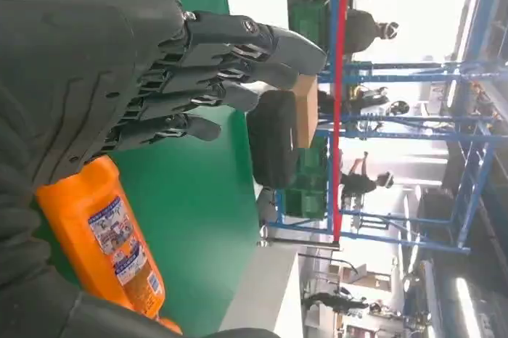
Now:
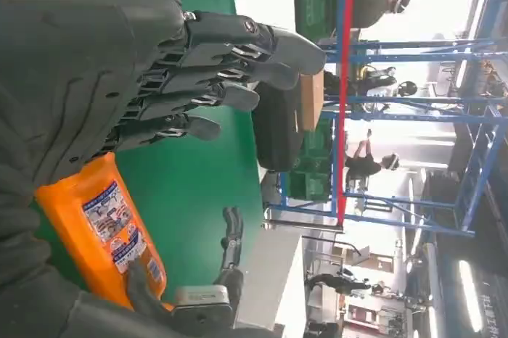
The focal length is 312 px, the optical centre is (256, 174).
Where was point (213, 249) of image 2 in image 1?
[211, 266]
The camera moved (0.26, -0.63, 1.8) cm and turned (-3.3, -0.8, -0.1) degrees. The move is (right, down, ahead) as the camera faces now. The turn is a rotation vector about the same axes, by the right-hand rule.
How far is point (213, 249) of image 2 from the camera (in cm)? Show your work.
Same point in image 1: (211, 266)
Lens distortion: small
Corrected for the turn = (211, 266) rotated by (3.3, 0.8, 0.1) degrees = (216, 247)
Disparity in x = 216 − 213 = 3 px, too small to triangulate
Estimated depth ≈ 70.5 cm
